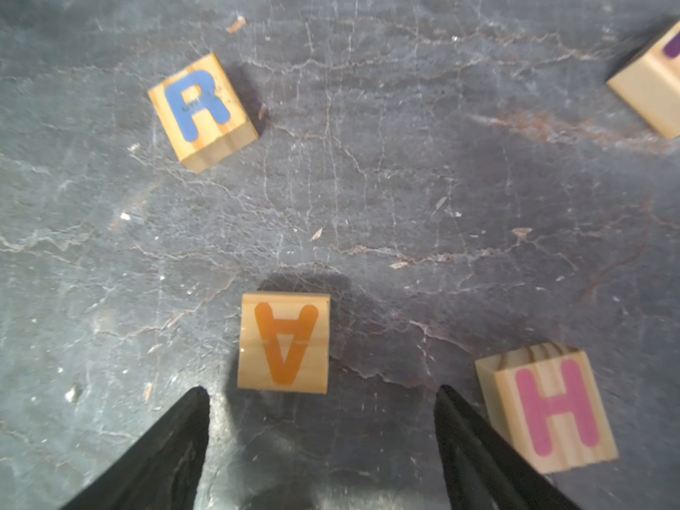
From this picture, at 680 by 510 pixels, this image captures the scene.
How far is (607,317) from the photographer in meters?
0.111

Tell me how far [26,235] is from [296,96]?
0.128 meters

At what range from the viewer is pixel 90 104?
118 mm

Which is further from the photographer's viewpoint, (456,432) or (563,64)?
(563,64)

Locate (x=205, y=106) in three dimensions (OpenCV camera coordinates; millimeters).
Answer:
(-51, -52, 102)

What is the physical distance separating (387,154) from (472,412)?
8.8cm

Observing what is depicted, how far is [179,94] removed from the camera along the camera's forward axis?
0.103 metres

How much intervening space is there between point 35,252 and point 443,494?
18.5 cm

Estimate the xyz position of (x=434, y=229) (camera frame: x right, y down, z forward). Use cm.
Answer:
(3.6, -0.9, 11.4)

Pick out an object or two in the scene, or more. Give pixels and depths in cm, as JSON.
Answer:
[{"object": "block", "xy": [283, 343], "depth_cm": 9.6}]

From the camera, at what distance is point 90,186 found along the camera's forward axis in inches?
4.53

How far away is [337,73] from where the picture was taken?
0.119 meters

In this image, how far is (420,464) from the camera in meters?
0.107

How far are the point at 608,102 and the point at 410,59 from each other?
7.9 centimetres

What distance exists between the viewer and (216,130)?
102 mm

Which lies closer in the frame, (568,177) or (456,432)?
(456,432)

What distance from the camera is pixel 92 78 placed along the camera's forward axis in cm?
11.9
